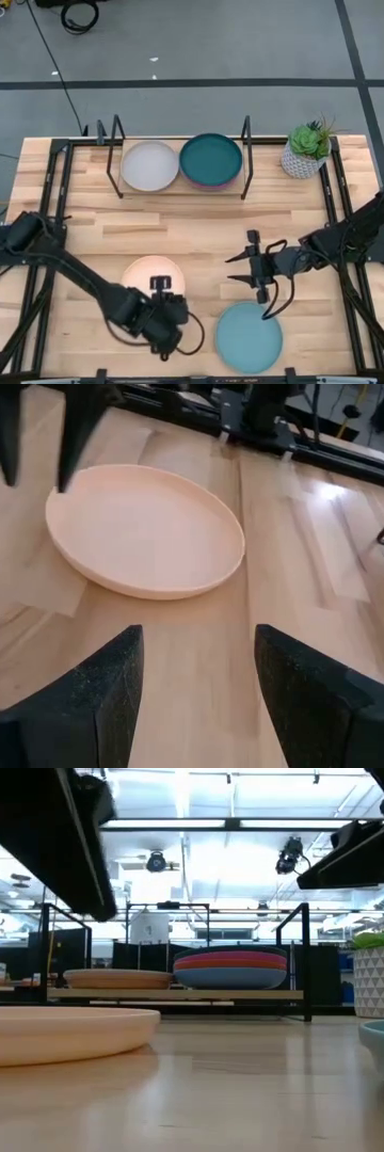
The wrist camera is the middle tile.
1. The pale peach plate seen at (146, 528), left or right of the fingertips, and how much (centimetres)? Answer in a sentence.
Centering the tool tip on the pale peach plate seen at (146, 528) calls for a sideways translation of 3.5 cm left.
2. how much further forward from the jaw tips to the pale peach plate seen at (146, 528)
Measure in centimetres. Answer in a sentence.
Moving straight along its axis, the tool tip reaches the level of the pale peach plate seen at (146, 528) after 24.2 cm.
